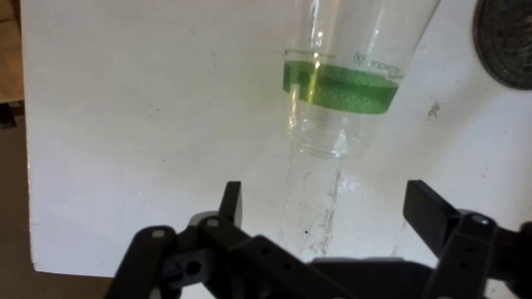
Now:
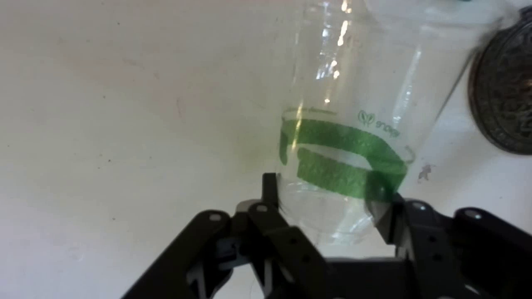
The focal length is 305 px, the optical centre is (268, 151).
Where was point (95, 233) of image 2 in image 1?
[148, 173]
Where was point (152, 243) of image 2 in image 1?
[195, 181]
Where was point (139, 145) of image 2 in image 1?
[181, 95]
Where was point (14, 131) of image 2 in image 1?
[77, 87]
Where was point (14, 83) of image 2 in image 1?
[74, 45]
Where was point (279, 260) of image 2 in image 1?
on the gripper
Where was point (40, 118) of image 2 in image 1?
[97, 75]
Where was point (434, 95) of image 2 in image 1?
[441, 38]
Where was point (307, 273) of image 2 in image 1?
on the gripper
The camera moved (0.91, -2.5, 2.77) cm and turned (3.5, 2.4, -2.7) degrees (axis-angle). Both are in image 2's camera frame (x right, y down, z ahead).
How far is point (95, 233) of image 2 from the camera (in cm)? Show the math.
Match in image 1: (148, 173)
Lens distortion: small
With the camera's turn undone = (148, 173) rotated by (-3.5, -2.4, 2.7) degrees = (131, 186)
Parallax in y = 186 - 233 = -47 px
Pixels from centre = 186 - 151 = 35 px
Depth = (focal length * move down - pixels from centre * move ahead) / parallax = (305 * (-2.5) - 35 * 2.77) / (-47) = (-762.5 - 96.95) / (-47) = -859.45 / (-47) = 18.3 cm
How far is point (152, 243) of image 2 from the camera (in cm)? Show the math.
Match in image 1: (195, 181)
Lens distortion: small
With the camera's turn undone = (195, 181) rotated by (-3.5, -2.4, 2.7) degrees = (179, 197)
Parallax in y = 197 - 243 = -46 px
Pixels from centre = 197 - 151 = 46 px
Depth = (focal length * move down - pixels from centre * move ahead) / parallax = (305 * (-2.5) - 46 * 2.77) / (-46) = (-762.5 - 127.42) / (-46) = -889.92 / (-46) = 19.3 cm
